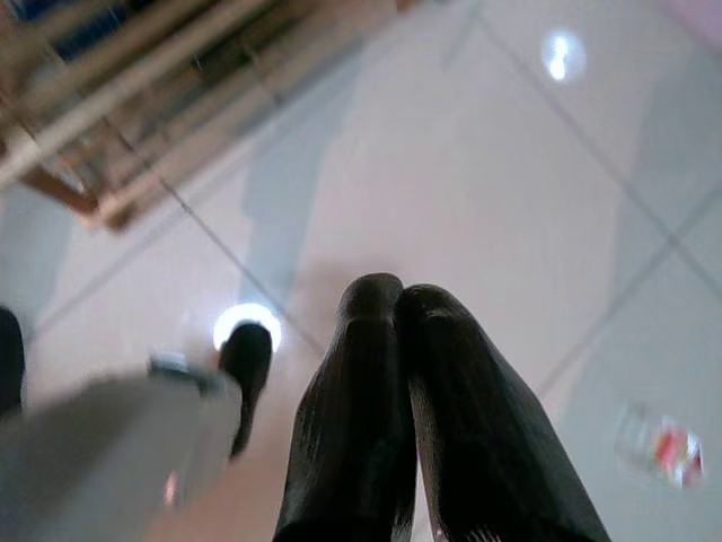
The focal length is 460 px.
- Of the spot at pixel (x=192, y=164) and the spot at pixel (x=692, y=178), which sits deeper in the scene?
= spot at pixel (x=692, y=178)
- Which lies at a shorter distance from the camera: the spot at pixel (x=306, y=300) or the spot at pixel (x=554, y=137)?
= spot at pixel (x=306, y=300)
- Which is the closer of the two, the spot at pixel (x=291, y=103) or the spot at pixel (x=703, y=119)?
= spot at pixel (x=291, y=103)
- Can you tell how far the spot at pixel (x=320, y=151) is from the camera? [mm] Just the number.
= 701
- Taking depth into account, what's the distance between the spot at pixel (x=306, y=300) and the spot at pixel (x=192, y=164)? [mm] Just the number.
= 260
- Between the spot at pixel (x=692, y=178) and the spot at pixel (x=320, y=151), what's the distance? [mm] Just the number.
= 679
- I'm wondering how far the spot at pixel (x=291, y=103) is from the spot at pixel (x=703, y=119). [mm] Just the number.
= 764
